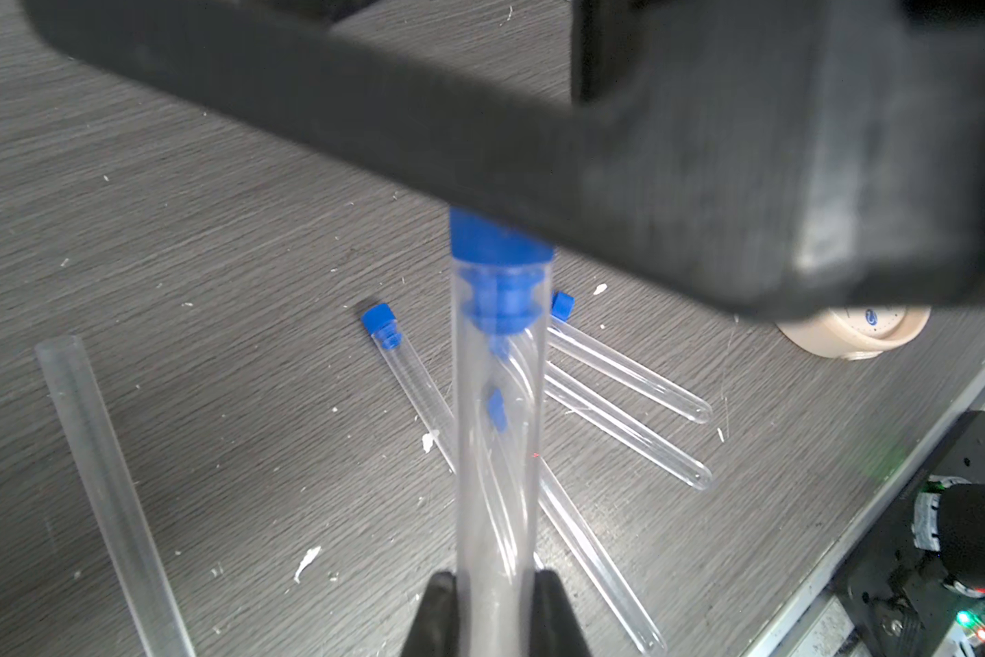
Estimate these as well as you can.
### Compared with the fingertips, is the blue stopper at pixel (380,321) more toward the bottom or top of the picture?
Top

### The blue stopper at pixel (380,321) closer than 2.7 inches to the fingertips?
Nope

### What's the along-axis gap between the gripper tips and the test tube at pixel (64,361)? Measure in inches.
4.3 inches

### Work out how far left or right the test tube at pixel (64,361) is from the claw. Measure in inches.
Left 7.0 inches

